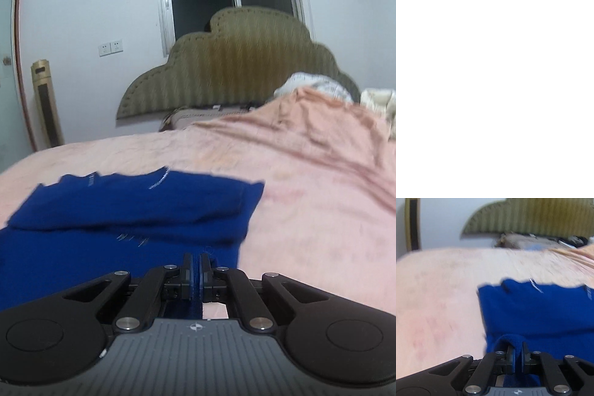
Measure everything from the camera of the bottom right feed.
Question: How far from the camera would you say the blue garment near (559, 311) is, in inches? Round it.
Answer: 11 inches

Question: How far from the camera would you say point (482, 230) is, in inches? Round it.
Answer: 54 inches

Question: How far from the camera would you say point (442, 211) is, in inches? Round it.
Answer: 47 inches

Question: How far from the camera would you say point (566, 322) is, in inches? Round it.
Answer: 10 inches

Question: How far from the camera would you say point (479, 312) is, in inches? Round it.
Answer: 12 inches

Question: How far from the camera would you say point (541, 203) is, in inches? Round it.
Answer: 52 inches

